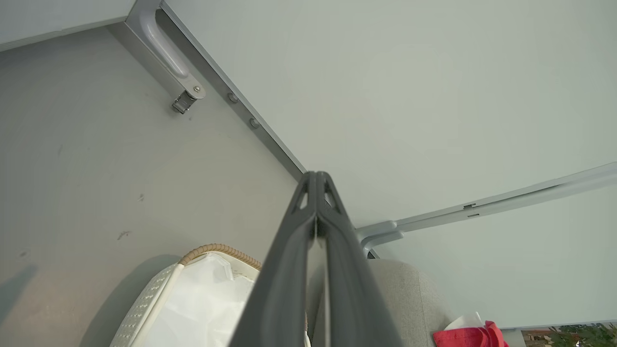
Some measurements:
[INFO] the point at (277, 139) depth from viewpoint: 0.733 meters.
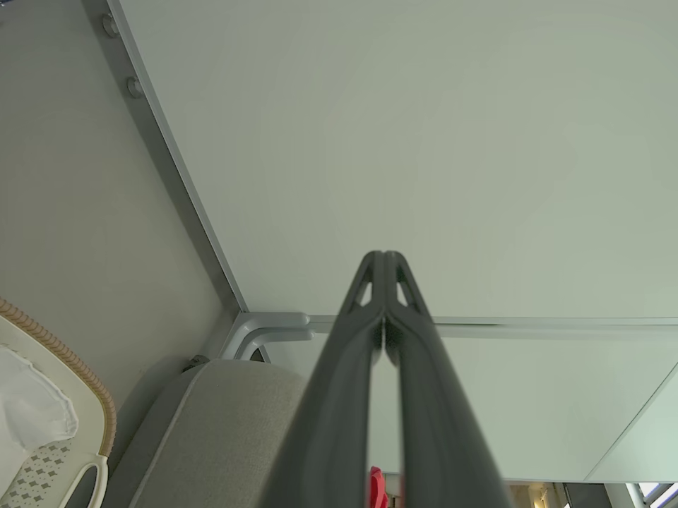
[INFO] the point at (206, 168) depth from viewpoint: 0.668 meters.
